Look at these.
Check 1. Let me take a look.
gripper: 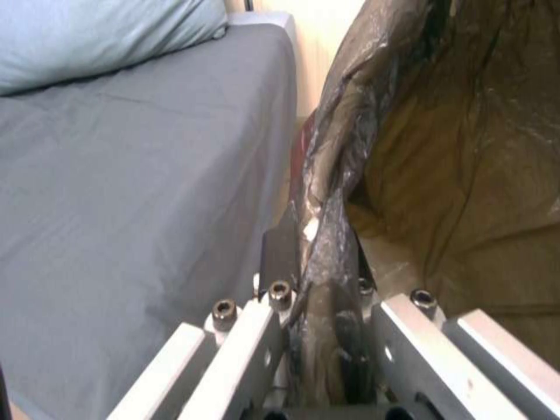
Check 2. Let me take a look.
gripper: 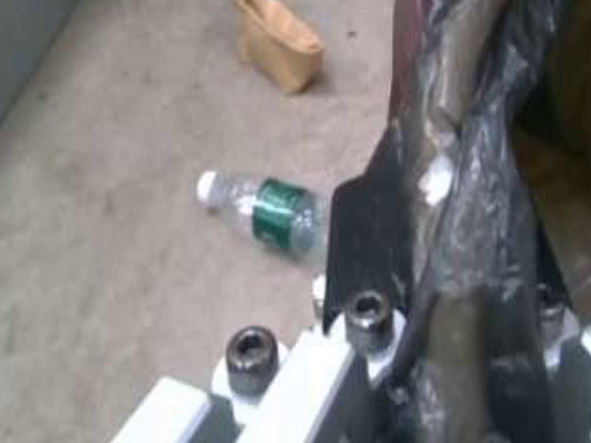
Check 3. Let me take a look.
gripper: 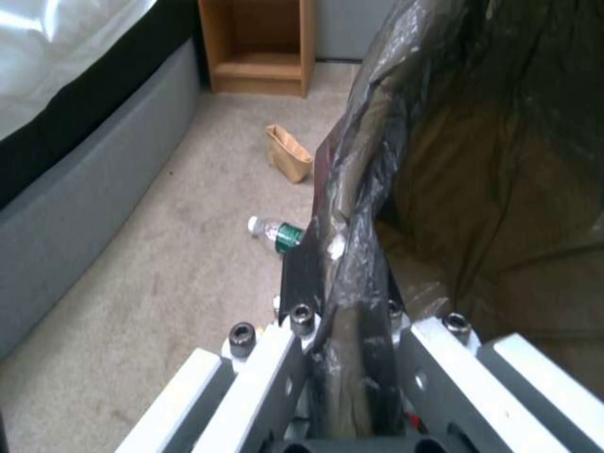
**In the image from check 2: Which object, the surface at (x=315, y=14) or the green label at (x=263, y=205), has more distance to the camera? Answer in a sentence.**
Of the two, the surface at (x=315, y=14) and the green label at (x=263, y=205), the farther is the surface at (x=315, y=14).

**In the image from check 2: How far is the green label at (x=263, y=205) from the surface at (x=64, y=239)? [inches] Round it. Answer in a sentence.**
The real-world distance between the green label at (x=263, y=205) and the surface at (x=64, y=239) is approximately 10 in.

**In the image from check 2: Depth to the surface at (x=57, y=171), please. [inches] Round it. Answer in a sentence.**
The surface at (x=57, y=171) is at a depth of 33 in.

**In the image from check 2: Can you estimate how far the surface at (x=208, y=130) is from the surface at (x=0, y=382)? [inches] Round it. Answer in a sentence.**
The distance of the surface at (x=0, y=382) from the surface at (x=208, y=130) is about 13 in.

